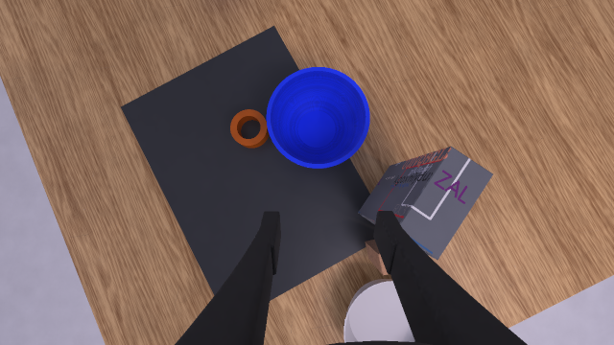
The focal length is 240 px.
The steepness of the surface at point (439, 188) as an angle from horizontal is 0 deg.
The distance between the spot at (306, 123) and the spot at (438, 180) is 19.8 cm.
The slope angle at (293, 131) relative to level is 43 deg.
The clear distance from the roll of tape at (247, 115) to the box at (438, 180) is 16.2 cm.
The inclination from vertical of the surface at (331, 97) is 37 deg.
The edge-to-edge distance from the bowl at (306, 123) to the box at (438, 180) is 5.2 cm.
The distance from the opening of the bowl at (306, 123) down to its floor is 5.6 cm.
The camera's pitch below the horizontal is 86 deg.
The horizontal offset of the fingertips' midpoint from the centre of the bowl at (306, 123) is 10.1 cm.
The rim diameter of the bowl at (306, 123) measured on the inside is 11.1 cm.
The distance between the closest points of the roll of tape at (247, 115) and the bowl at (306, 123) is 1.7 cm.
